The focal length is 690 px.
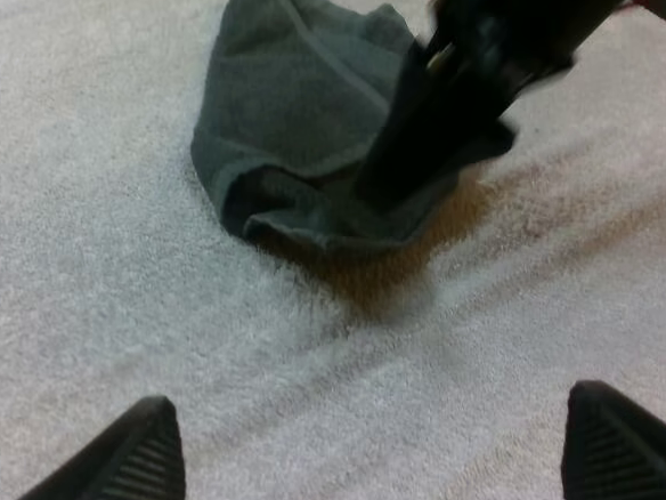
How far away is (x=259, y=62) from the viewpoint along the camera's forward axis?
52.3 centimetres

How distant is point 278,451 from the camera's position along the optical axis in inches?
13.37

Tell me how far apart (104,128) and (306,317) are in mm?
200

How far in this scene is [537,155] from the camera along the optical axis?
51.2 centimetres

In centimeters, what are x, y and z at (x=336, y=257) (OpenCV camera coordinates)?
(0.2, 0.5, 42.4)

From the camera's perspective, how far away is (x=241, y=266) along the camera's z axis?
16.18 inches

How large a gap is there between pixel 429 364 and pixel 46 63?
35.0 cm

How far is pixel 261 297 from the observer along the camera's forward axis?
39.8 centimetres

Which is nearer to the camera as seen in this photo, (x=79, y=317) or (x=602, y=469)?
(x=602, y=469)

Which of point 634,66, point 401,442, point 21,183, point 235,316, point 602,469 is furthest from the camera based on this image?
point 634,66

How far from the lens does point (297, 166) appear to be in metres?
0.462

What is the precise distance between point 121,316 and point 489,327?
208 mm

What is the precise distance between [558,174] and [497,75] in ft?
0.839

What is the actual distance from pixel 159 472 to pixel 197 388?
26.9 centimetres

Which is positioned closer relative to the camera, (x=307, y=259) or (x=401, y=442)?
(x=401, y=442)

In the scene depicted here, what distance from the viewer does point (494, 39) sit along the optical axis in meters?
0.262

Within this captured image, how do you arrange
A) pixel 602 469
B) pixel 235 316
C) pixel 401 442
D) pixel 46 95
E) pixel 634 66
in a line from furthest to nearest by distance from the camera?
pixel 634 66 > pixel 46 95 > pixel 235 316 > pixel 401 442 > pixel 602 469

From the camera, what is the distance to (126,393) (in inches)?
13.77

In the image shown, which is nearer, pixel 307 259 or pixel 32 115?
pixel 307 259

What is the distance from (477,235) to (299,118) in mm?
150

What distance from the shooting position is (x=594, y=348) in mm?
405

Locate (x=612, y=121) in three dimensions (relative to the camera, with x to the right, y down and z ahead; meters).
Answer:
(0.220, -0.101, 0.550)

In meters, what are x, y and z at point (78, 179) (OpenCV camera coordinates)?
(-0.159, -0.044, 0.440)
